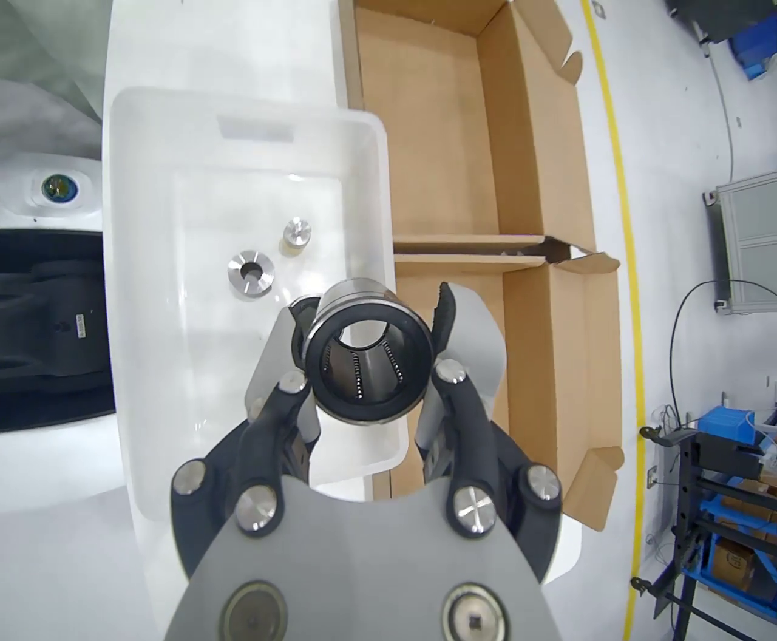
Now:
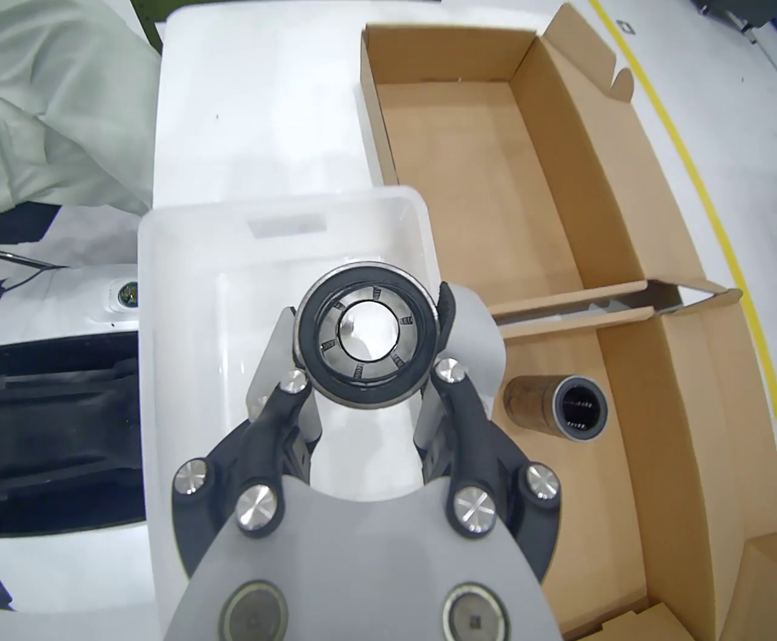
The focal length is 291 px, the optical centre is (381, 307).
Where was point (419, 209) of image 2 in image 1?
[380, 139]
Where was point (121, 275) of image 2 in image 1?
[45, 166]
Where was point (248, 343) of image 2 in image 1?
[205, 242]
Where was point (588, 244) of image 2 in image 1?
[511, 201]
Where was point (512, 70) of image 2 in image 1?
[481, 26]
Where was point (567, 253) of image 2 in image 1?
[494, 207]
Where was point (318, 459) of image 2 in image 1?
hidden
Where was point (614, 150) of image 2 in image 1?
[548, 125]
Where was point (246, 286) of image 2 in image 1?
[205, 186]
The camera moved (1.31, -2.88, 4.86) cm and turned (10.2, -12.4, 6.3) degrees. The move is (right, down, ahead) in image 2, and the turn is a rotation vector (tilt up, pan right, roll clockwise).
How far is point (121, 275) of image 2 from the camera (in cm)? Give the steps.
Match in image 1: (45, 166)
Lens distortion: too large to triangulate
Depth by eye: about 48.1 cm
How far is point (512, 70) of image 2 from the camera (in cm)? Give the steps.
Match in image 1: (481, 26)
Lens distortion: too large to triangulate
Depth by eye: about 36.0 cm
